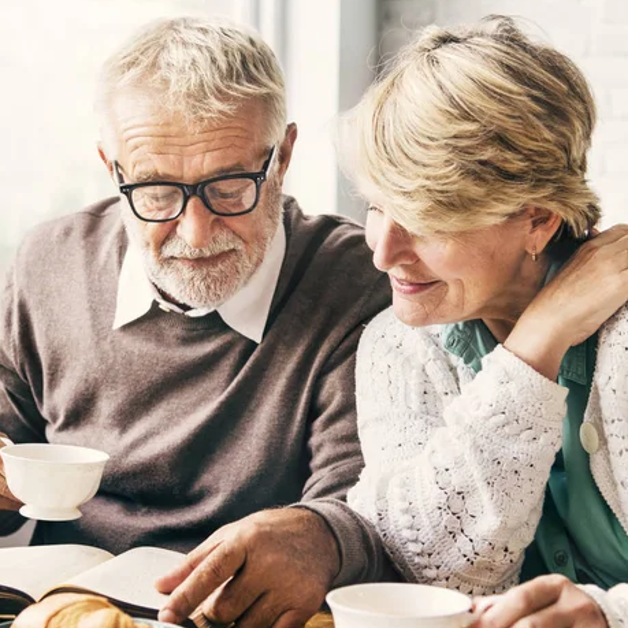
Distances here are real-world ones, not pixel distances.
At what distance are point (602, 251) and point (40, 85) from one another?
58.4 inches

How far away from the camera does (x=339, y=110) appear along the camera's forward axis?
3.22 m

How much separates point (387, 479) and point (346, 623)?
1.50ft

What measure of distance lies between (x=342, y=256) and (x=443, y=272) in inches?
17.1

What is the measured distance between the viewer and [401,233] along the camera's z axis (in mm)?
1538

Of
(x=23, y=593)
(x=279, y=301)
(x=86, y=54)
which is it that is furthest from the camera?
(x=86, y=54)

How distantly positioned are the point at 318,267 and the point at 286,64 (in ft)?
4.87

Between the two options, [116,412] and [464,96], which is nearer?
[464,96]

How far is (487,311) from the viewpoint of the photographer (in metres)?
1.63

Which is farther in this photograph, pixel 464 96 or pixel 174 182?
pixel 174 182

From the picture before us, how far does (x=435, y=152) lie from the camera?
147cm

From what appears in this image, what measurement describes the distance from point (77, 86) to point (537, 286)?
56.6 inches

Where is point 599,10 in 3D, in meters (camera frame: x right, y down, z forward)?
(0.76, -0.81, 3.12)

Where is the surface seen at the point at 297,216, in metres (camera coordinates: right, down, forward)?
(-0.03, -0.17, 2.03)

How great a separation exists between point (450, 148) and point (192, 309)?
61cm

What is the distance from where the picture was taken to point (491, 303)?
161 cm

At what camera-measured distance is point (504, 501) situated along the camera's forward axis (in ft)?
4.67

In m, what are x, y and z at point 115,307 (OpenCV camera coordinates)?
(-0.33, -0.01, 1.96)

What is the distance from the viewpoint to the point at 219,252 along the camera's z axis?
1812 mm

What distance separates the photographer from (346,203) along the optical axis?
3281 millimetres

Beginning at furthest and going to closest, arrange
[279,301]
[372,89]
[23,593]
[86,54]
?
[86,54], [279,301], [372,89], [23,593]

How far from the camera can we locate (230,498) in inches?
71.7
